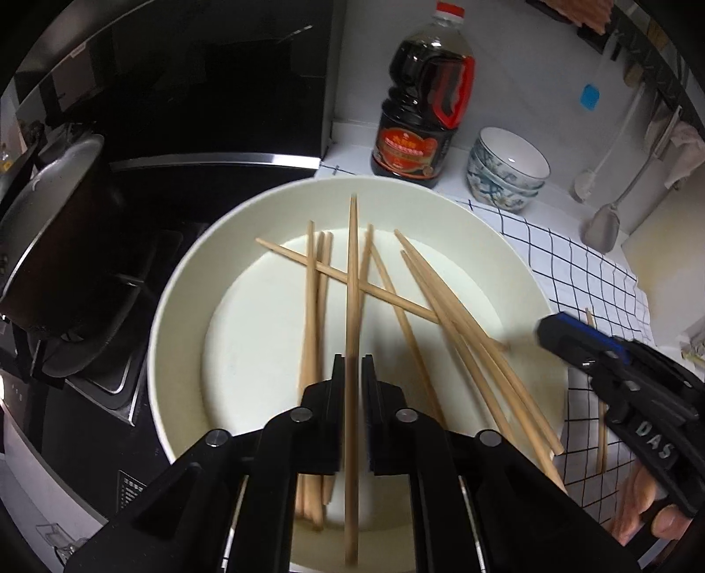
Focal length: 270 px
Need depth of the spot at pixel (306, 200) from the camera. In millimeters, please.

About 217 millimeters

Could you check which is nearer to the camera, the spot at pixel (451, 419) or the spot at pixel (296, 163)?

The spot at pixel (451, 419)

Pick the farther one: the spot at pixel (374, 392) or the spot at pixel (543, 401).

The spot at pixel (543, 401)

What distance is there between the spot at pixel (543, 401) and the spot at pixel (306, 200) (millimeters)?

About 254 millimeters

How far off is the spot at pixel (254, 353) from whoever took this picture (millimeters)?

About 189 millimeters

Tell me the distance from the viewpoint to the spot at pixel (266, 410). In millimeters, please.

About 171 millimeters

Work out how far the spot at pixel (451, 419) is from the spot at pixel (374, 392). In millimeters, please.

About 129 millimeters

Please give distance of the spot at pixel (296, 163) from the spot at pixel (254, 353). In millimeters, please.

About 274 millimeters

